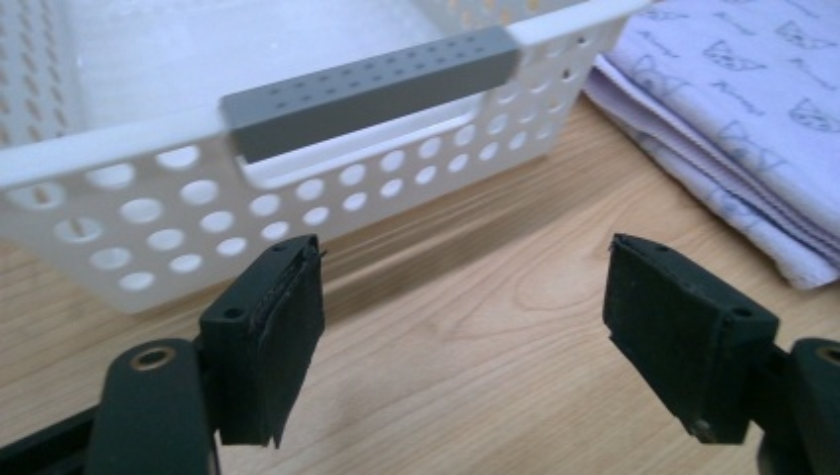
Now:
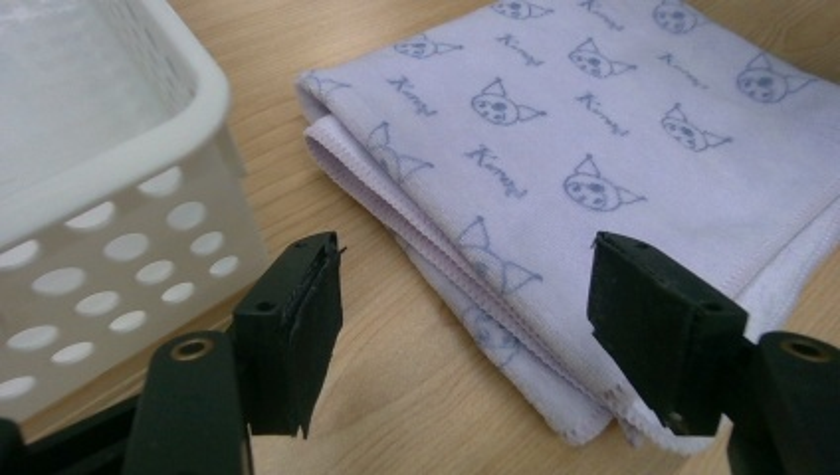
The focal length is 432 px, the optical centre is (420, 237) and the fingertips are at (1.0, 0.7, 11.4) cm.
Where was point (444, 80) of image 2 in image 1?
[680, 36]
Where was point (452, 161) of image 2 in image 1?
[702, 86]
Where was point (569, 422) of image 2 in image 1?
[811, 268]
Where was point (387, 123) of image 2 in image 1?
[650, 55]
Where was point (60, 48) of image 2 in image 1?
out of view
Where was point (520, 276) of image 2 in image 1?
[773, 159]
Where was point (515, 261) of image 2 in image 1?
[769, 149]
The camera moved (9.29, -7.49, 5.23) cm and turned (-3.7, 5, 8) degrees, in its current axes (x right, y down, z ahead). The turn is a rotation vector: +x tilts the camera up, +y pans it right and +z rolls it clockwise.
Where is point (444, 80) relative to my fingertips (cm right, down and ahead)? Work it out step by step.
Match in image 1: (680, 36)
Lens distortion: small
With the camera's turn undone = (680, 36) rotated by (3.7, -5, -8) degrees = (608, -21)
Shift in x = 608 - 444 = 164 px
Pixels from centre = 608 - 420 = 188 px
Depth = (focal length × move right - pixels from centre × move ahead) / shift = (432 × 9.29 - 188 × 5.23) / 164 = (4013.28 - 983.24) / 164 = 3030.04 / 164 = 18.5 cm
Right of the camera = (x - centre x) × depth / focal length = (444 - 420) × 18.5 / 432 = 1.0 cm
Down from the camera = (y - centre y) × depth / focal length = (80 - 237) × 18.5 / 432 = -6.7 cm
From the fingertips = (right, down, depth) - fingertips = (1.0, -6.7, 18.5) - (1.0, 0.7, 11.4) = (0.0, -7.4, 7.1) cm
Between the fingers? no
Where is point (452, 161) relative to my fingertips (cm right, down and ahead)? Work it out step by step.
Match in image 1: (702, 86)
Lens distortion: small
With the camera's turn undone = (702, 86) rotated by (3.7, -5, -8) degrees = (633, 28)
Shift in x = 633 - 452 = 181 px
Pixels from centre = 633 - 420 = 213 px
Depth = (focal length × move right - pixels from centre × move ahead) / shift = (432 × 9.29 - 213 × 5.23) / 181 = (4013.28 - 1113.99) / 181 = 2899.29 / 181 = 16.0 cm
Right of the camera = (x - centre x) × depth / focal length = (452 - 420) × 16.0 / 432 = 1.2 cm
Down from the camera = (y - centre y) × depth / focal length = (161 - 237) × 16.0 / 432 = -2.8 cm
From the fingertips = (right, down, depth) - fingertips = (1.2, -2.8, 16.0) - (1.0, 0.7, 11.4) = (0.2, -3.5, 4.6) cm
Between the fingers? no
